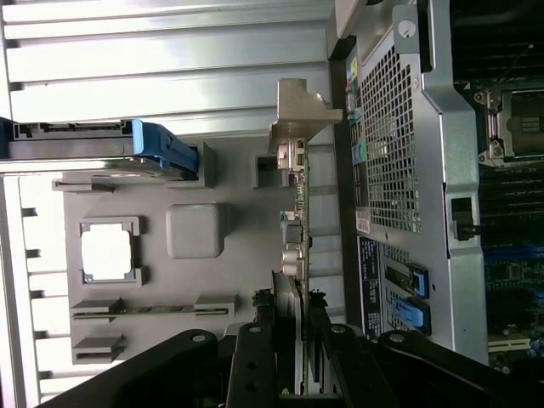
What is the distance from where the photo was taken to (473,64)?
0.976 feet

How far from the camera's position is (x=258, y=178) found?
28.9 cm

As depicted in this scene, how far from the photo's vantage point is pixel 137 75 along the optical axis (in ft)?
1.041

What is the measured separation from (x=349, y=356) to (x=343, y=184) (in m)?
0.231

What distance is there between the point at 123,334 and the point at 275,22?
12.97 inches

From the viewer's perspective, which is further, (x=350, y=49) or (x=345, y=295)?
(x=345, y=295)

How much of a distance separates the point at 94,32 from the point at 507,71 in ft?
1.264

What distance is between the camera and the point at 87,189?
276 millimetres

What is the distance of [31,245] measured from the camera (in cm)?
32.2

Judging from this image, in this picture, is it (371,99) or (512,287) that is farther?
(512,287)

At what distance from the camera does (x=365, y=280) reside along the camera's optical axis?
1.017ft

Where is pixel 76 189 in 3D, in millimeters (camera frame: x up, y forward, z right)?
(16, 278, -162)

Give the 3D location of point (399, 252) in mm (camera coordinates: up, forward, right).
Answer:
(-31, 236, 91)

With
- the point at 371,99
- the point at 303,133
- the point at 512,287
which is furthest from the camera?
the point at 512,287

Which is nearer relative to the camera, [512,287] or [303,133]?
[303,133]

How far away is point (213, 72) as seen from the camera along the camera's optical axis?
31.7 centimetres

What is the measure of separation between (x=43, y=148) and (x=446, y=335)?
218mm

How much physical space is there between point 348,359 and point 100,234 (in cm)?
27.3

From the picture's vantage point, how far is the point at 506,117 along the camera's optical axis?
0.299 m

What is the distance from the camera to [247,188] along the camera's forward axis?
0.316 m

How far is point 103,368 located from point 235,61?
1.069 ft

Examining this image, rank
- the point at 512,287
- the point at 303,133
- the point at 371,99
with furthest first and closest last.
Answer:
the point at 512,287, the point at 371,99, the point at 303,133

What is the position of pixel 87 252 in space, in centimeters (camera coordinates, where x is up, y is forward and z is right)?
(-3.9, 29.8, -16.4)
